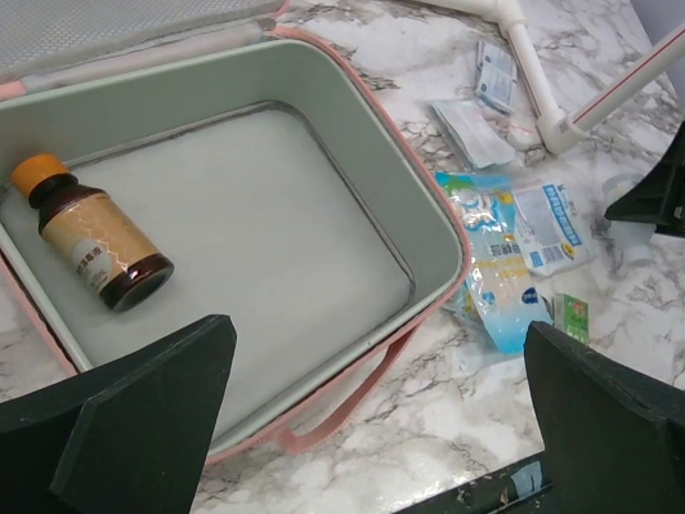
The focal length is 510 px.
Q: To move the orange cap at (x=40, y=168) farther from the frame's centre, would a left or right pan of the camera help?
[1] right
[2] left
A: 1
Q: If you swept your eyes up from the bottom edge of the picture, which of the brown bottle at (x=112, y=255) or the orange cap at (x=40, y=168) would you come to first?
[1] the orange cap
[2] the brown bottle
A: 2
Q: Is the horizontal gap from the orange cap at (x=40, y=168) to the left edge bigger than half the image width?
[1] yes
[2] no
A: 2
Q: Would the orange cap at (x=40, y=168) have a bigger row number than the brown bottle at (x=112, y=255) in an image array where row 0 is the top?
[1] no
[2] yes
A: 1
